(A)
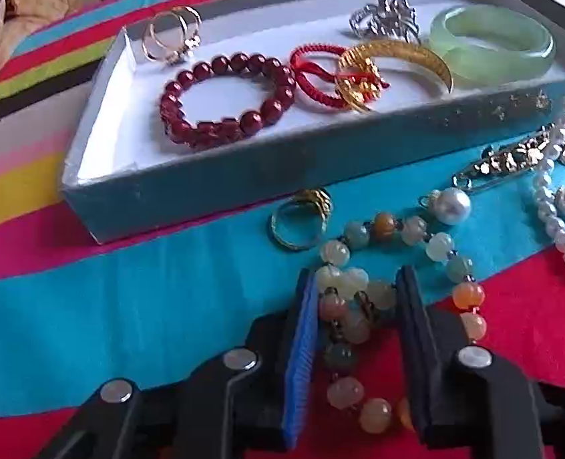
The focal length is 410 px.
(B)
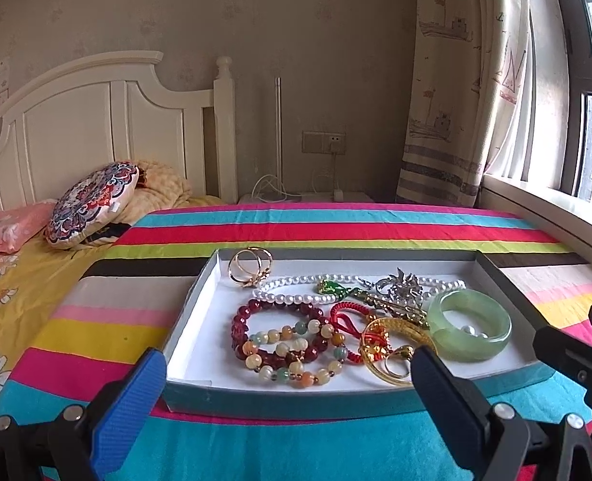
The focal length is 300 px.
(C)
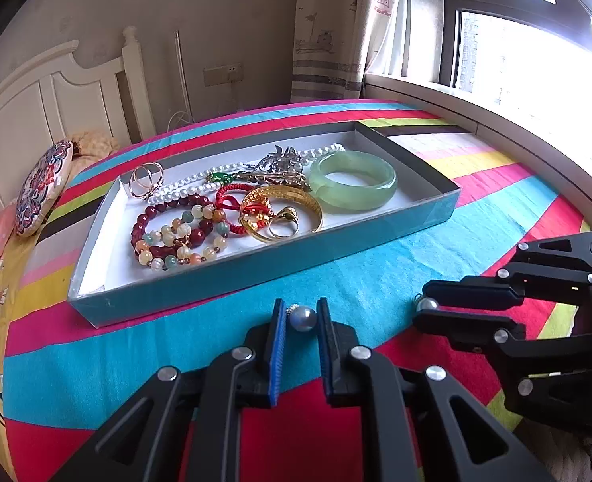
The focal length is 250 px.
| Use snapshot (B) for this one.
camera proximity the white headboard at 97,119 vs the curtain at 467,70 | curtain |
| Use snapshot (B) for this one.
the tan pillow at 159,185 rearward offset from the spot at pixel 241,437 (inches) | 31.5 |
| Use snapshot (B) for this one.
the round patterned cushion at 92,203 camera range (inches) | 26.6 |
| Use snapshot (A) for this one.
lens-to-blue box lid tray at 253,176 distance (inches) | 6.0 |
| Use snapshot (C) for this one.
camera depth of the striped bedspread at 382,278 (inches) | 5.6 |
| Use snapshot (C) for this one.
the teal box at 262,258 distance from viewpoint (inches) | 5.0 |
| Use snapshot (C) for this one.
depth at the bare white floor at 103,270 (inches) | 5.7 |
